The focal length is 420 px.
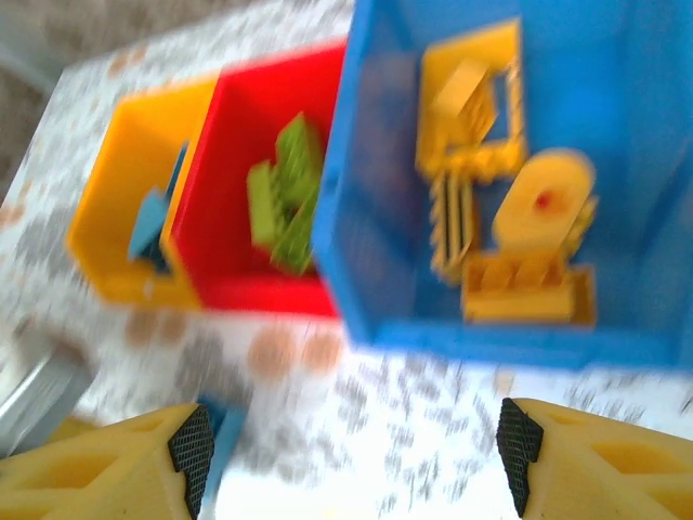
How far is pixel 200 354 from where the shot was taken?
1.106ft

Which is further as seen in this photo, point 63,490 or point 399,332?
point 399,332

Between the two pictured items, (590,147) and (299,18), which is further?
(299,18)

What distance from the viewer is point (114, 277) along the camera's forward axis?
35.2cm

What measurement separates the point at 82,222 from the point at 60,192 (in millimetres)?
244

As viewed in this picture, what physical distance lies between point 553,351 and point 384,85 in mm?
170

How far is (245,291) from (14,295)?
378 millimetres

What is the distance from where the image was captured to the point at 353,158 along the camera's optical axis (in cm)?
20.6

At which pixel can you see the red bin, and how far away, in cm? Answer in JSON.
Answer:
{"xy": [260, 290], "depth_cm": 28.0}

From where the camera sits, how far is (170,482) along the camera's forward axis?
0.242 ft

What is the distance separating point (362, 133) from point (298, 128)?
0.137 metres

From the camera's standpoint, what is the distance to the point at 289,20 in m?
0.447

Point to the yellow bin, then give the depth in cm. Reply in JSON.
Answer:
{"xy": [114, 184], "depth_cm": 36.2}

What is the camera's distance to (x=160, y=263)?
34.0 centimetres

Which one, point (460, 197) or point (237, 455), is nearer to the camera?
point (460, 197)

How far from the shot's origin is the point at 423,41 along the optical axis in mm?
296

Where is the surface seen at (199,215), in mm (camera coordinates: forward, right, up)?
(289, -103, 31)

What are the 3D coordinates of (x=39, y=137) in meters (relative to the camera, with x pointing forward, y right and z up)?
(0.609, -0.452, 0.179)

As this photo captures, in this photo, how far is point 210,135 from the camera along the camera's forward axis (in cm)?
30.2
